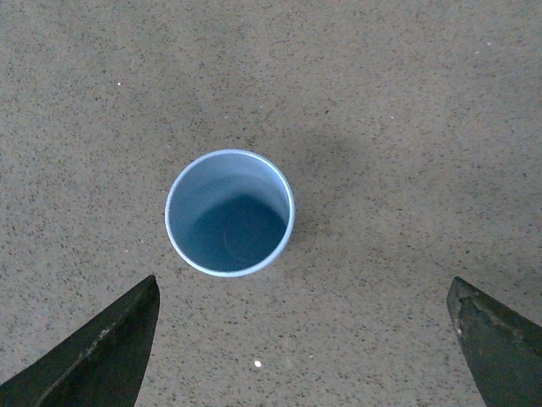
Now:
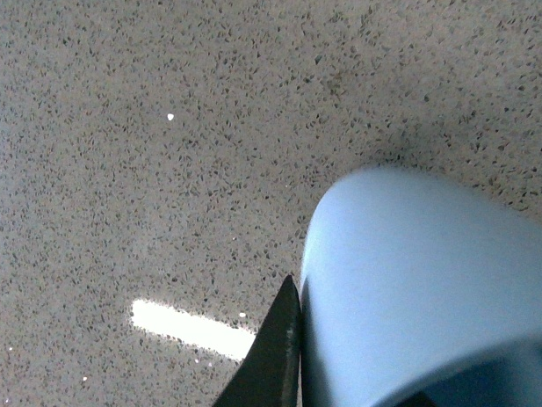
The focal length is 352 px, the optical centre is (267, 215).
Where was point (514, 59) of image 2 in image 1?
[329, 140]
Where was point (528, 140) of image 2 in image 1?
[335, 174]
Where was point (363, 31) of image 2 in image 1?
[264, 119]
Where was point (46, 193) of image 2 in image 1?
[55, 183]
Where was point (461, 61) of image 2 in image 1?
[308, 137]
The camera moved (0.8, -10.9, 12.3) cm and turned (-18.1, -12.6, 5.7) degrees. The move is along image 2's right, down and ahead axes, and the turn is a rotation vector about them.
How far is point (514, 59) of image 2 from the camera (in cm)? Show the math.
Same point in image 1: (329, 140)
Lens distortion: small
Without the rotation = (329, 140) rotated by (18.1, 12.6, -5.7) degrees = (413, -12)
Parallax in x = 413 - 514 = -101 px
Pixels from centre = 413 - 267 = 146 px
Depth = (focal length * move right - pixels from centre * move ahead) / parallax = (352 * 0.8 - 146 * 12.3) / (-101) = (281.6 - 1795.8) / (-101) = -1514.2 / (-101) = 15.0 cm
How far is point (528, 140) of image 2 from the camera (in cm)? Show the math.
Same point in image 1: (335, 174)
Lens distortion: small
Without the rotation = (335, 174) rotated by (18.1, 12.6, -5.7) degrees = (421, 32)
Parallax in y = 32 - 140 = -108 px
Pixels from centre = 32 - 215 = -183 px
Depth = (focal length * move down - pixels from centre * move ahead) / parallax = (352 * (-10.9) - (-183) * 12.3) / (-108) = (-3836.8 - (-2250.9)) / (-108) = -1585.9 / (-108) = 14.7 cm
